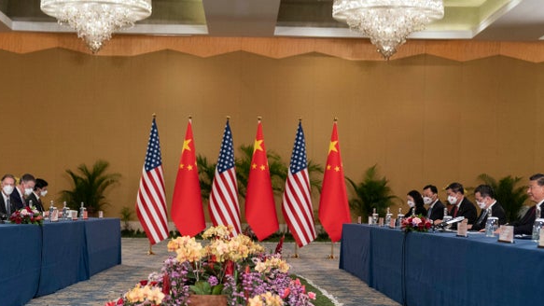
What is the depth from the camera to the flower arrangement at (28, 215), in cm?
650.4
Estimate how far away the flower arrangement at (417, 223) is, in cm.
631.2
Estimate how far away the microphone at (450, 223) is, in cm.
653.5
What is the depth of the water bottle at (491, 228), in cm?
535.2
